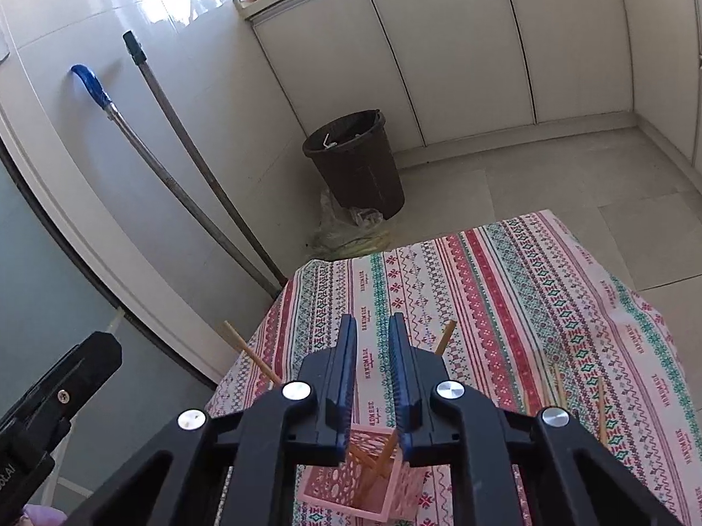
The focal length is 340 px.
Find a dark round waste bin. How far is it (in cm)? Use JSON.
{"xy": [350, 153], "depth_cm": 90.0}
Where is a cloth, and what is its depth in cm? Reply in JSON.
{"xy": [531, 302], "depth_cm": 37.4}
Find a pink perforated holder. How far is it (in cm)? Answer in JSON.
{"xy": [332, 489], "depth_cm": 23.6}
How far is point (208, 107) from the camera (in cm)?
73.6
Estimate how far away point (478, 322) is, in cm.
38.5
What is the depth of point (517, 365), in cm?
32.6
